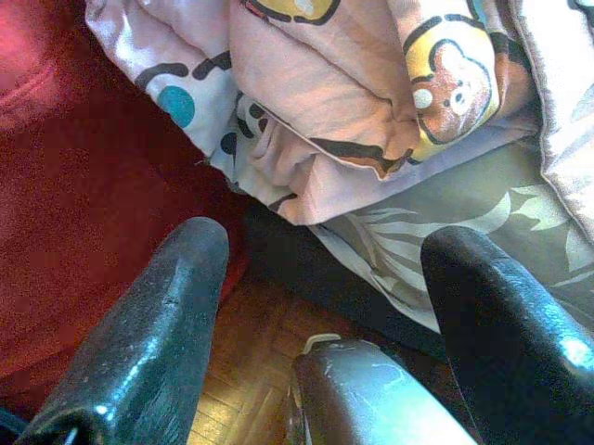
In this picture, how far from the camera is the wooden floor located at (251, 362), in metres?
0.578 metres
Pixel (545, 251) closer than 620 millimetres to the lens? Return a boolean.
true
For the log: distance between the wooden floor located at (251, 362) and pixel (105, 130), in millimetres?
405 millimetres
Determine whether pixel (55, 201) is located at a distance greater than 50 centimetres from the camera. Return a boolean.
false
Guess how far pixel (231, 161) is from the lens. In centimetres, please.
32.3 centimetres
